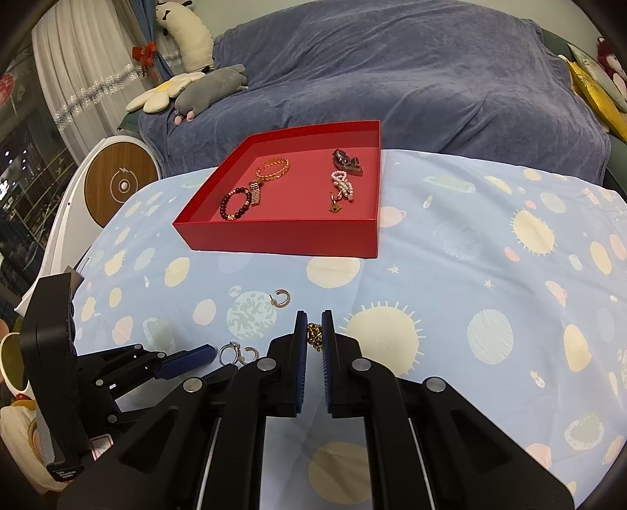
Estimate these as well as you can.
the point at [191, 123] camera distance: 36.6 in.
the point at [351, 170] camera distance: 12.6 in.
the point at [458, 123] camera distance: 23.1 in.
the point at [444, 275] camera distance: 7.8 in.
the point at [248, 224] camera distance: 9.0 in.
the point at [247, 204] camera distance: 12.9 in.
